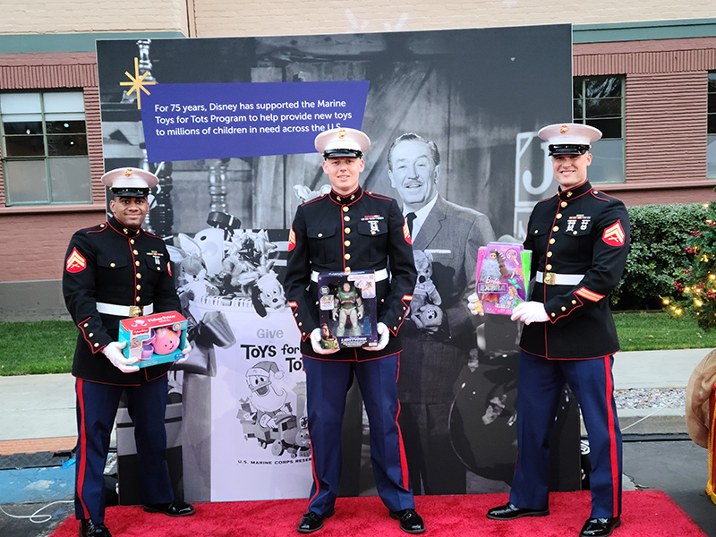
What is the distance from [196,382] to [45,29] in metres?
9.37

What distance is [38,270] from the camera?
11.7 meters

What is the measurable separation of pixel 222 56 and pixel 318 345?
1.79 m

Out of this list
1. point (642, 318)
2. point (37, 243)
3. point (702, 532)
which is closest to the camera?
point (702, 532)

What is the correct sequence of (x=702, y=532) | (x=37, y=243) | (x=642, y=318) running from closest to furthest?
(x=702, y=532) < (x=642, y=318) < (x=37, y=243)

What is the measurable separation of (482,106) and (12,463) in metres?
4.19

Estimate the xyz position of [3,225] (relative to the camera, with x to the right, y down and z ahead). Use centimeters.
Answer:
(-579, -71, 1173)

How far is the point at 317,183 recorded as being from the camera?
162 inches

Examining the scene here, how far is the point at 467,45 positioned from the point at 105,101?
6.88 ft

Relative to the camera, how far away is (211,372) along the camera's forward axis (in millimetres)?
4216

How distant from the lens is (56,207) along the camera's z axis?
38.3ft

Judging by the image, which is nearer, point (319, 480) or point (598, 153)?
point (319, 480)

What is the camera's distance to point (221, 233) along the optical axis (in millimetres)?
4155

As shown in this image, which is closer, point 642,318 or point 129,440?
point 129,440

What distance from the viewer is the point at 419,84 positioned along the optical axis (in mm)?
4054

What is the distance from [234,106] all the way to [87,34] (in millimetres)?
8609

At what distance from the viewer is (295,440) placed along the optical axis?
422 centimetres

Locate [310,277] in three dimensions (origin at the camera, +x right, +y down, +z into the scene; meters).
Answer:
(-0.25, 0.05, 3.70)

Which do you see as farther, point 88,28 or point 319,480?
point 88,28

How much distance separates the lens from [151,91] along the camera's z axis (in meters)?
4.08

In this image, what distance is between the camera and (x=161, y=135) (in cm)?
411

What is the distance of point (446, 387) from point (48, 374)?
5571mm

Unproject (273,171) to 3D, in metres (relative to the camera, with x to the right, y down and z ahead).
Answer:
(-0.49, -0.56, 4.12)
